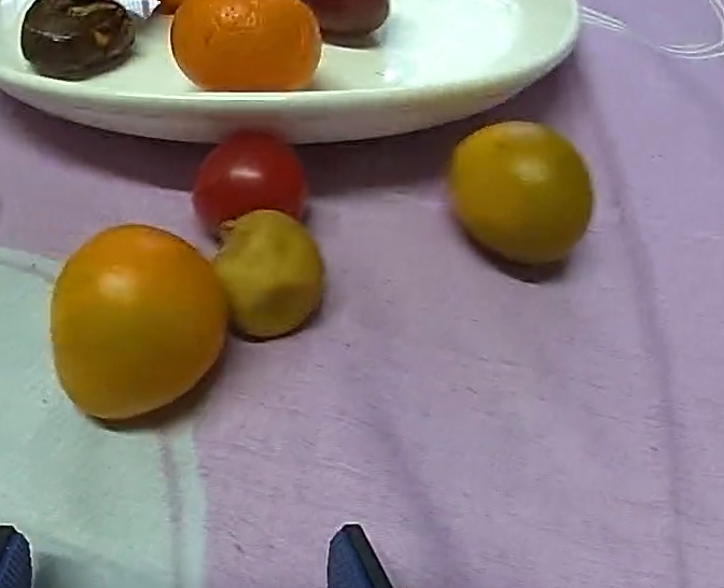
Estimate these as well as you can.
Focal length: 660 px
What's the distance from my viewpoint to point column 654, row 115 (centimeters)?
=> 23.9 centimeters.
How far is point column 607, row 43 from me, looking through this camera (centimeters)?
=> 27.1 centimeters.
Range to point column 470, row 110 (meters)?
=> 0.194 meters.
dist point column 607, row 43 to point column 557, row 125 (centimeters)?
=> 8.0 centimeters.
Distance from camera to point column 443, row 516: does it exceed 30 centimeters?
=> No.
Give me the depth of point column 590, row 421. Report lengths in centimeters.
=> 15.3 centimeters.
